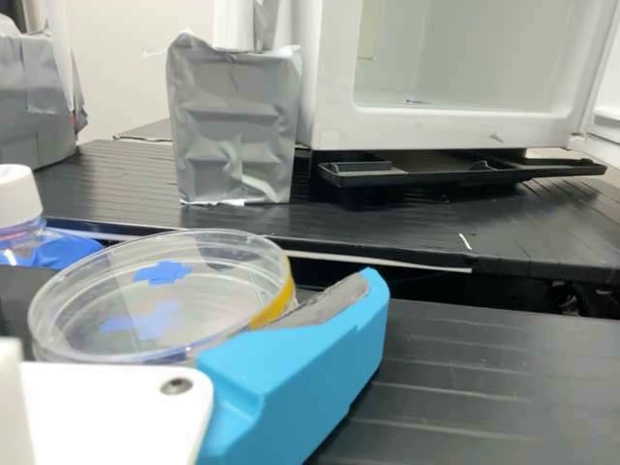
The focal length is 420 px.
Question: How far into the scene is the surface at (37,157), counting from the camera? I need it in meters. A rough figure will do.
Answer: Maybe 0.38 meters.

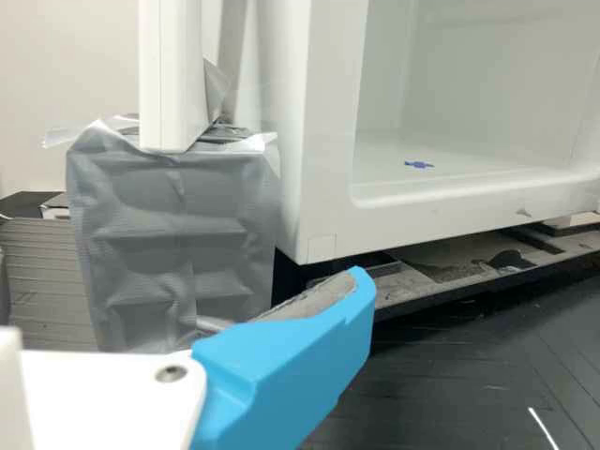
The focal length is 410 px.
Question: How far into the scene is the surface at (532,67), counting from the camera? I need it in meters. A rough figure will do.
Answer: Maybe 0.41 meters.

